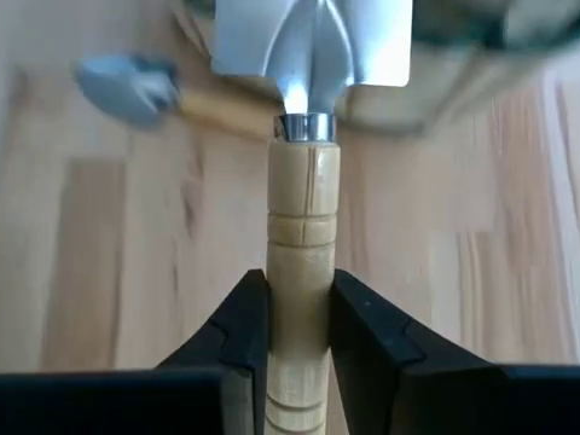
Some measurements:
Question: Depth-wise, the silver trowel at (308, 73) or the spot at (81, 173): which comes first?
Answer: silver trowel at (308, 73)

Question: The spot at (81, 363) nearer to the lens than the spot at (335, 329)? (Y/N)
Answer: N

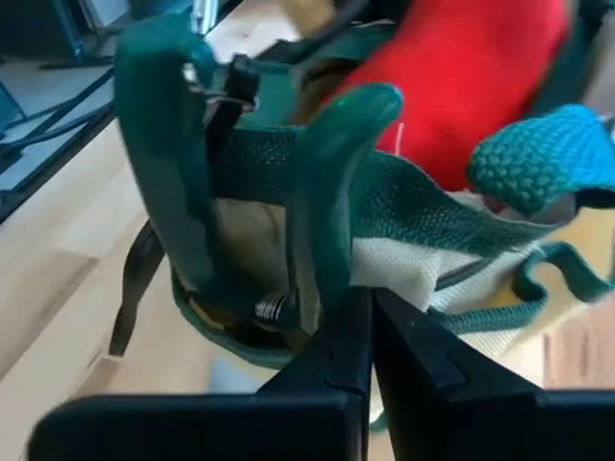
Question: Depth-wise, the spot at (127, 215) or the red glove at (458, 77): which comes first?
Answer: red glove at (458, 77)

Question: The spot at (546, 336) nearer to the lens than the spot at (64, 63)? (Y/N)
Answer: Y

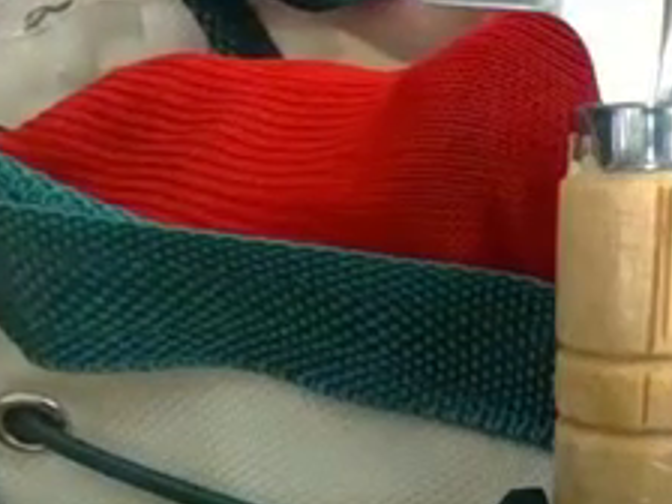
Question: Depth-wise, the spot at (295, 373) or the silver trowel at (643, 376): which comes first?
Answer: silver trowel at (643, 376)

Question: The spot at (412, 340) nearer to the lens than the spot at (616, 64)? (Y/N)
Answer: N

